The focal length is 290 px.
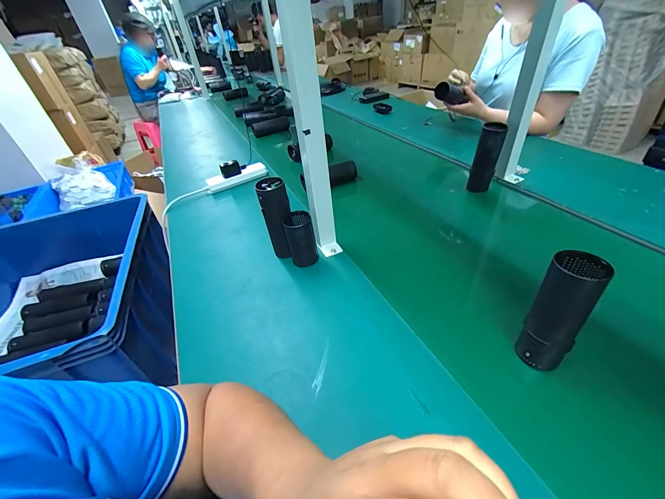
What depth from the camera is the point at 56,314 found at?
78.9 cm

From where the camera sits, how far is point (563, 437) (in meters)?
0.447

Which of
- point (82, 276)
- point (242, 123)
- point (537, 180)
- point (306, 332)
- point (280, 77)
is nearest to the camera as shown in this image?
point (306, 332)

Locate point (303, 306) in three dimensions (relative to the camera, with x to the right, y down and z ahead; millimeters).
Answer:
(-51, 101, 518)

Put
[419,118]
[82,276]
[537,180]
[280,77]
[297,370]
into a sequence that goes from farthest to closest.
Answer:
[280,77]
[419,118]
[82,276]
[537,180]
[297,370]

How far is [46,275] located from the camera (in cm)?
88.9

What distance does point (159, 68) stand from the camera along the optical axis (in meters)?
2.226

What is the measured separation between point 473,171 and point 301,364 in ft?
2.086

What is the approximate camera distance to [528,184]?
0.764 meters

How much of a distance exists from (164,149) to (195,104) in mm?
714

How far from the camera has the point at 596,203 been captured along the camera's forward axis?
675mm

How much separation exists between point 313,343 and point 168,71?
2.648m

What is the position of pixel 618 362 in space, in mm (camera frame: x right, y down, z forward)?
(437, 172, 450)

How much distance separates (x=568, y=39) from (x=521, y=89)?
16.03 inches

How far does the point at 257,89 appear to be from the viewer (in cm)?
208.9

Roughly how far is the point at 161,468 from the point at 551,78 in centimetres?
128.5

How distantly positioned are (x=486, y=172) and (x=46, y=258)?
4.387 feet

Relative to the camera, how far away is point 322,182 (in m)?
0.554

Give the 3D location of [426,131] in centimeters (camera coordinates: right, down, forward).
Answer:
(38.4, -47.9, 120.0)

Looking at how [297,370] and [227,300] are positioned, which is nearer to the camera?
[297,370]

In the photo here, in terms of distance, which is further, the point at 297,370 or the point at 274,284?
the point at 274,284

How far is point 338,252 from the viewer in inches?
24.52
